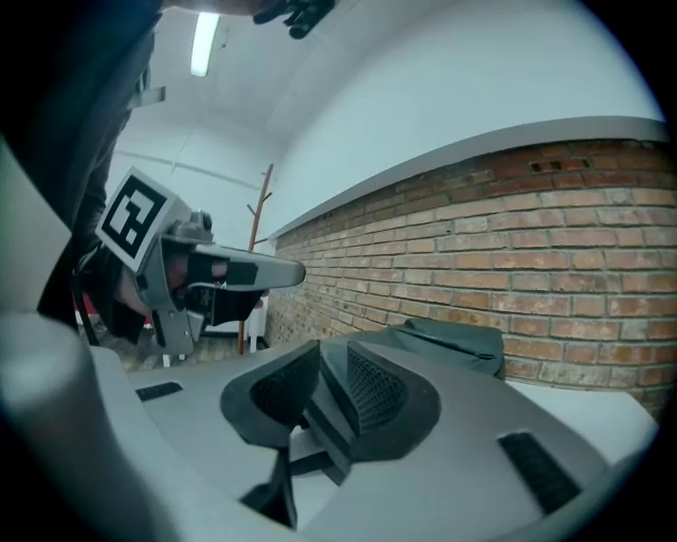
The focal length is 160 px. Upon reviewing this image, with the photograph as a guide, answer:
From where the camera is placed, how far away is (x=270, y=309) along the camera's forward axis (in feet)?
6.150

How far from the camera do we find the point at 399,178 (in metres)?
0.608

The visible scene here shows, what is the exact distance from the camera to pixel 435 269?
0.512m

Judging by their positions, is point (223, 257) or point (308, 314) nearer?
point (223, 257)

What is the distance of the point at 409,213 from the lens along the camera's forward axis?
2.030ft

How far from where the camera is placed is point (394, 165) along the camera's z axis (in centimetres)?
53.9

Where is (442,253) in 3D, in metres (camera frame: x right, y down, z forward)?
(0.370, -0.050, 0.498)

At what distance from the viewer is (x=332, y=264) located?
992 millimetres

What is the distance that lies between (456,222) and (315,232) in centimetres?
96.2

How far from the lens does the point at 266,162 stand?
2014mm

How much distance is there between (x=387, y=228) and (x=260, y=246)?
5.729 feet

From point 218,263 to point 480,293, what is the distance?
1.965 ft

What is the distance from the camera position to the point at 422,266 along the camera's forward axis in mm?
551

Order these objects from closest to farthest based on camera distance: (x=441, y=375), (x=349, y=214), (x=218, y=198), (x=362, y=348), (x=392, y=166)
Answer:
(x=441, y=375) < (x=362, y=348) < (x=392, y=166) < (x=349, y=214) < (x=218, y=198)

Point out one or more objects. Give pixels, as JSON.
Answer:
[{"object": "flat dark strap", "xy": [317, 408]}]

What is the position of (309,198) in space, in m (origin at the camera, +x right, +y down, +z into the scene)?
(-0.193, -0.501, 1.094)

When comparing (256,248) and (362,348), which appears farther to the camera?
(256,248)

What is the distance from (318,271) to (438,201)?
0.818 meters
